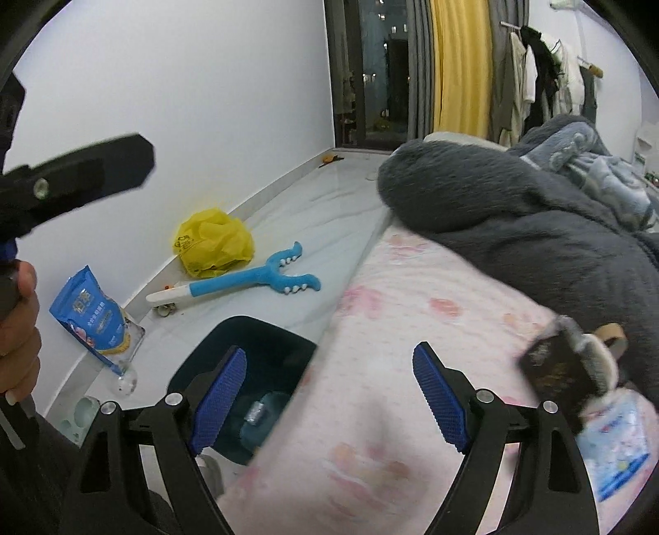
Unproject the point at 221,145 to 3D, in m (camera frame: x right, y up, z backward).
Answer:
(-0.513, 0.634, -1.020)

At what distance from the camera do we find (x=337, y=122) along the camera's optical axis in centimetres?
205.3

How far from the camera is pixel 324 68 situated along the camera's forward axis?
1596 mm

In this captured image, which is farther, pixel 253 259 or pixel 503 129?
pixel 503 129

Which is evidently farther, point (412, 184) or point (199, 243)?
point (199, 243)

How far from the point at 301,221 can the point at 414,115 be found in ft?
3.912

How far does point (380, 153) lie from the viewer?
201.5cm

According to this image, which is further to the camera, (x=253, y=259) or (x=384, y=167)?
(x=253, y=259)

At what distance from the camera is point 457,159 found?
225mm

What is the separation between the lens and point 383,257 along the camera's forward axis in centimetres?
28.0

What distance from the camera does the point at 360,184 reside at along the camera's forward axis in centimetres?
158.6

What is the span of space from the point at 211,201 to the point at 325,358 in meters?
1.120

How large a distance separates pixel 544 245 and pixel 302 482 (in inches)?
11.27

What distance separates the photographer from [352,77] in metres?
1.711

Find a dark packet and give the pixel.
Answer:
(552, 370)

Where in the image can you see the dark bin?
(252, 370)

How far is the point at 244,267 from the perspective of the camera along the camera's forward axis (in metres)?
1.004

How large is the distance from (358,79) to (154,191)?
6.308ft

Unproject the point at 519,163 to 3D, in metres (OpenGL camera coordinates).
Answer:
(0.217, 0.130, -0.204)
